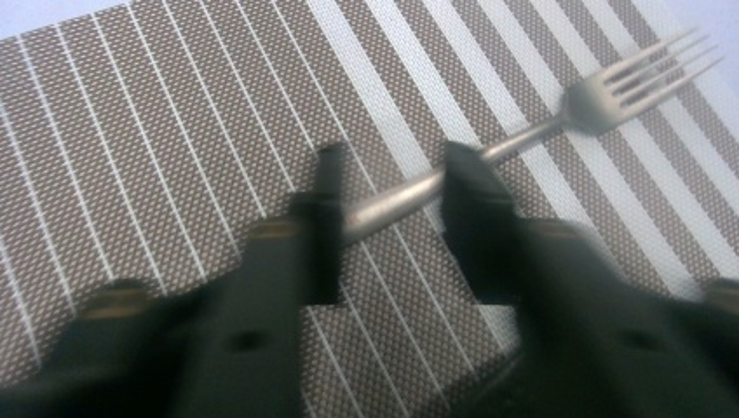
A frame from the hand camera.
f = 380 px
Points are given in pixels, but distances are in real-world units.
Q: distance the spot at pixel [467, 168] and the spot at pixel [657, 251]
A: 9.7 centimetres
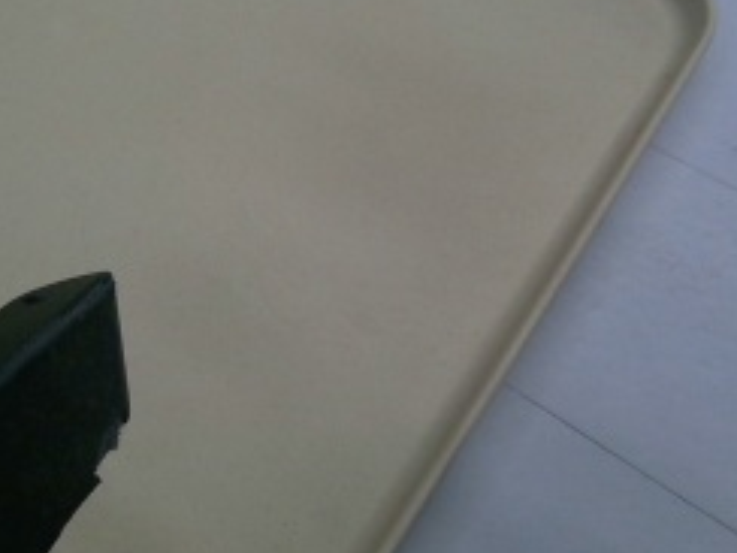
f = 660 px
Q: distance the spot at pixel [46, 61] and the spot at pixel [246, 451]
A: 15.7 centimetres
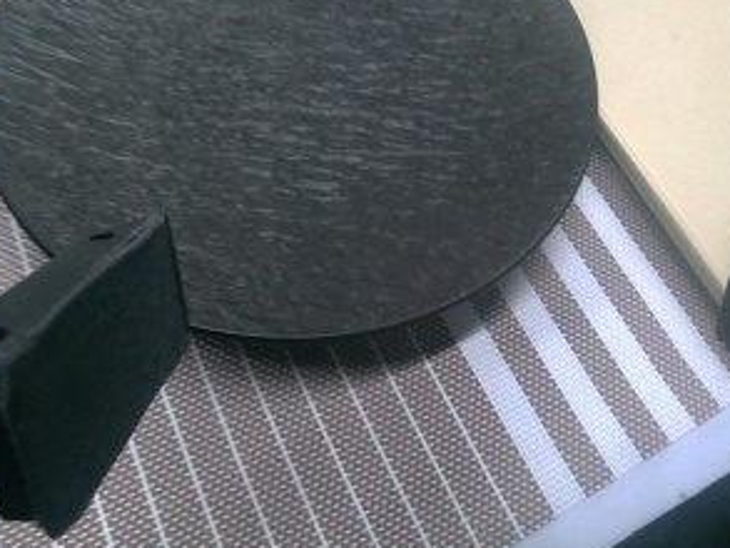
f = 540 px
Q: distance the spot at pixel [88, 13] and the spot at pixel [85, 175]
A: 7.1 centimetres
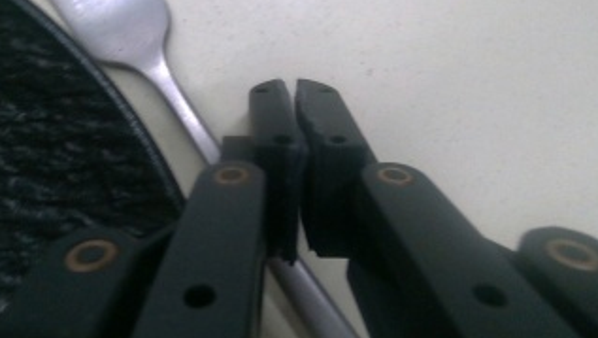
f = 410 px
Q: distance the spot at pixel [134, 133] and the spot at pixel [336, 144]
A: 4.2 centimetres
